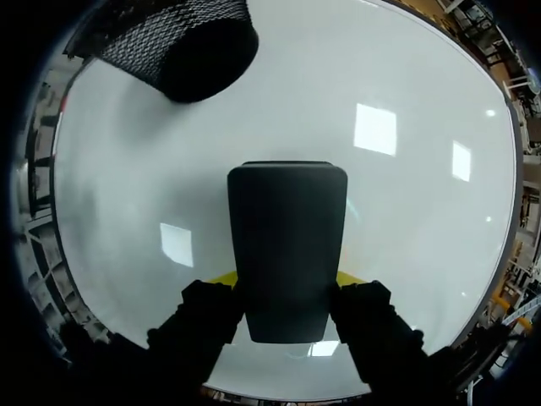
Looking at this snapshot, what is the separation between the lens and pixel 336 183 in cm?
6.9

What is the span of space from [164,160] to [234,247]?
0.276ft

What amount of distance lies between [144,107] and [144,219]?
9.2cm

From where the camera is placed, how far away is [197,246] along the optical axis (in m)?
0.113

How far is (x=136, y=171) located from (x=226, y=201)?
8.7cm

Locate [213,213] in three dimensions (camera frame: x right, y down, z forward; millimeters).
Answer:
(-44, 7, 108)

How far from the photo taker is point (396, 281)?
0.363ft

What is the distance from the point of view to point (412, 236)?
4.10 inches

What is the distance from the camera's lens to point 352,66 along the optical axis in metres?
0.087

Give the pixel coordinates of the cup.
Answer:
[183,41]

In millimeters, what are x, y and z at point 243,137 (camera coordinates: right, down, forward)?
(-23, -39, 99)

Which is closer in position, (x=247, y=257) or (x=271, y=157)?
(x=247, y=257)

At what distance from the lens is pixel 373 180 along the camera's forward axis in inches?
3.92

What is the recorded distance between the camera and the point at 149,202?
0.359 ft

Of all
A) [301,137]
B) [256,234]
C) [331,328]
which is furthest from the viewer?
[331,328]

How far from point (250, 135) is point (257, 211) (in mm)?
52

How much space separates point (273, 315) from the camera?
0.288ft
